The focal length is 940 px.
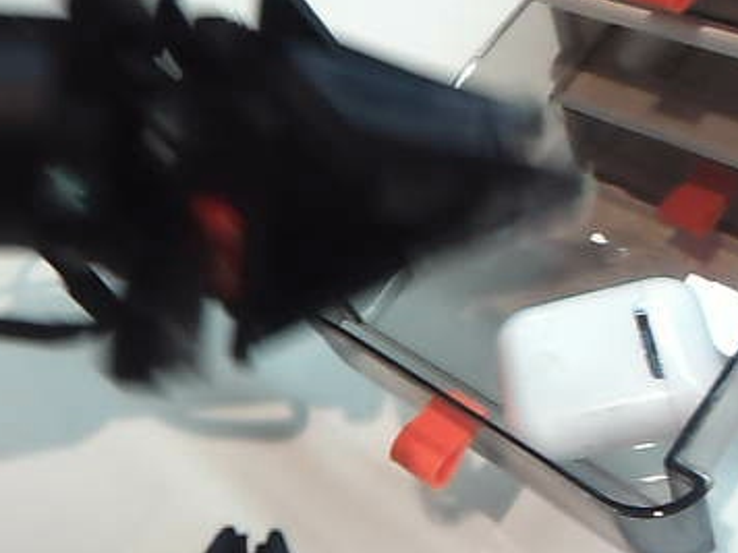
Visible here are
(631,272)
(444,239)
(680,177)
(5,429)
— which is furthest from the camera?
(5,429)

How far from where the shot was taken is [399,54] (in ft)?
1.490

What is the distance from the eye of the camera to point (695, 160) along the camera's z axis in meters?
0.305

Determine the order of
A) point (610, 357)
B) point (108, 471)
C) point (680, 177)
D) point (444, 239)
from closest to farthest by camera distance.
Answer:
point (444, 239) → point (610, 357) → point (680, 177) → point (108, 471)

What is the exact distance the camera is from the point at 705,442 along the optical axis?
212 mm

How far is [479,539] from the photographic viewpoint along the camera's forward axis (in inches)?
12.10

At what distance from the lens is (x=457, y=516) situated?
0.314 m

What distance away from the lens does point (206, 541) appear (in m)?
0.340

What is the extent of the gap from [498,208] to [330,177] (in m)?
0.041

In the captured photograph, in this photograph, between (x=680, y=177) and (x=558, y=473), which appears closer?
(x=558, y=473)

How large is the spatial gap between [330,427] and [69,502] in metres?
0.108

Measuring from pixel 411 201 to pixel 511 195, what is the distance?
0.024 metres

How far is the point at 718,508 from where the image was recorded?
0.948ft

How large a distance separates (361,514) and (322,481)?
2.0 centimetres

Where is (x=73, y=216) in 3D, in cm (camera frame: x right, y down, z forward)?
(-6.4, -1.3, 20.3)

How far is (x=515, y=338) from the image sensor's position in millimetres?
256

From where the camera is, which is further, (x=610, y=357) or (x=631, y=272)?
(x=631, y=272)

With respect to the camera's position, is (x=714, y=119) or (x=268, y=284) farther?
(x=714, y=119)

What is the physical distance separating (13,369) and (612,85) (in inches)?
11.10

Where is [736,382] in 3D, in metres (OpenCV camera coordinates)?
(0.081, 0.023, 0.212)

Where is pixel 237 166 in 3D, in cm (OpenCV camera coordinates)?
(-2.7, -2.3, 19.4)

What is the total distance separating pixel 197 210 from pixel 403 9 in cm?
30.3

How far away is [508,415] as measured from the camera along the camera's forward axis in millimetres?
248
